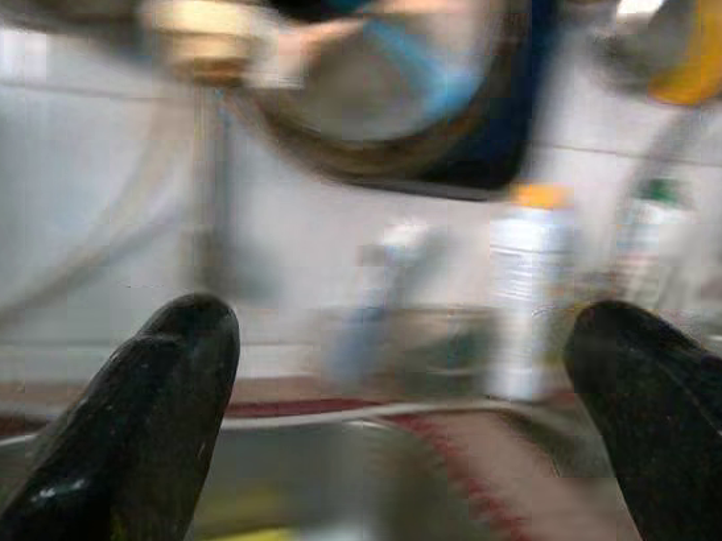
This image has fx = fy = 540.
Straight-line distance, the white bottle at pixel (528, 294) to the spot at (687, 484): 488 mm.
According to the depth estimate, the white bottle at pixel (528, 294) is 538 mm from the camera.
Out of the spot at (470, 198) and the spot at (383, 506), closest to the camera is the spot at (383, 506).
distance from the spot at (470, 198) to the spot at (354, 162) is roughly 157 mm
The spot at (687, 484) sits 68 mm from the camera.
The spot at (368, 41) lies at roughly 465 mm from the camera.
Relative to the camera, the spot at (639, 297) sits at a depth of 608 mm.
